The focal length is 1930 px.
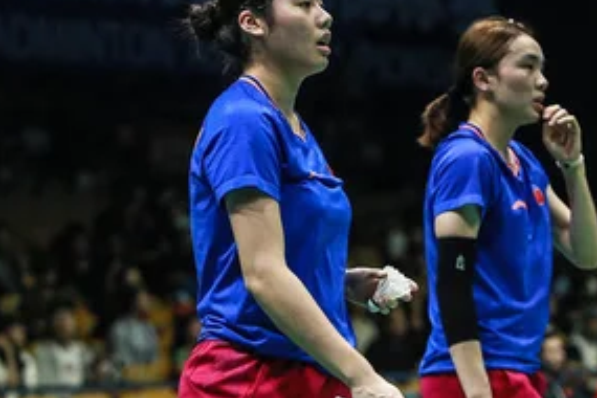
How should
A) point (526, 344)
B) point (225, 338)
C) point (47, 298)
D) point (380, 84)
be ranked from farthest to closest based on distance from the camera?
1. point (380, 84)
2. point (47, 298)
3. point (526, 344)
4. point (225, 338)

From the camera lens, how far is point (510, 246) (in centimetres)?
463

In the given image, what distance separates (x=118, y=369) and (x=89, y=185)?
4.98 meters

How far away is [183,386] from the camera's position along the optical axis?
11.9ft

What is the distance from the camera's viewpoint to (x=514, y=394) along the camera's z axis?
15.1ft

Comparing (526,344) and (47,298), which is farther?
(47,298)

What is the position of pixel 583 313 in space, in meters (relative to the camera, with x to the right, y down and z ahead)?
(2.26, 0.91, 15.30)

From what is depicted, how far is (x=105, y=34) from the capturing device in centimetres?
1470

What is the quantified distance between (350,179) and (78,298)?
5.17 m

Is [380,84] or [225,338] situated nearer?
[225,338]

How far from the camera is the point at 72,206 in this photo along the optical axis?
1695cm

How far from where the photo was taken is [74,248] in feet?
47.5

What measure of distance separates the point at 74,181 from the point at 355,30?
109 inches

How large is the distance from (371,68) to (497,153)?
38.6ft

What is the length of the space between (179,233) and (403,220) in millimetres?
2903

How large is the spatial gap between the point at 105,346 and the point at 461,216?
339 inches

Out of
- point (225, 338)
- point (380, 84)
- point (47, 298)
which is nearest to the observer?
point (225, 338)

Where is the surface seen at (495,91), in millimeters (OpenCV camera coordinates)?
(486, -266, 4764)

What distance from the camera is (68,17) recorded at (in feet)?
47.6

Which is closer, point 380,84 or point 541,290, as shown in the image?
point 541,290

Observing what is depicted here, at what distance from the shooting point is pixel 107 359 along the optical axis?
1242cm

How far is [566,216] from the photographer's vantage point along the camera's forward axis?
16.6 feet

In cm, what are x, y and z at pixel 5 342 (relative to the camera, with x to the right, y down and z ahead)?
(-176, 86, 1170)
